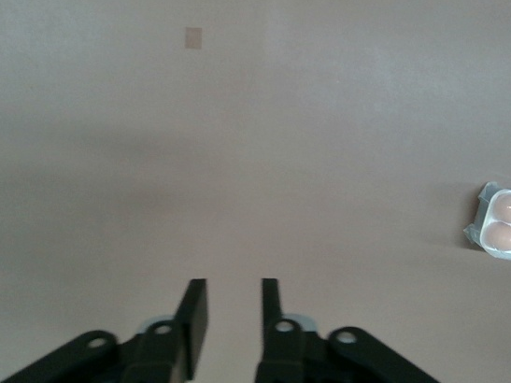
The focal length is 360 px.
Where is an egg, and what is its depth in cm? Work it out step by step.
Pixel: (500, 235)
Edges: (496, 249), (508, 225)
Size in the image = sqrt((508 - 496)^2 + (249 - 225)^2) = 27 px
Real size ≈ 3.8 cm
Depth = focal length * real size / size in the image = 360 * 3.8 / 27 = 50.7 cm
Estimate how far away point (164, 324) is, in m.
0.120
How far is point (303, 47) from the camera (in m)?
0.525
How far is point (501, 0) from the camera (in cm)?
51.6
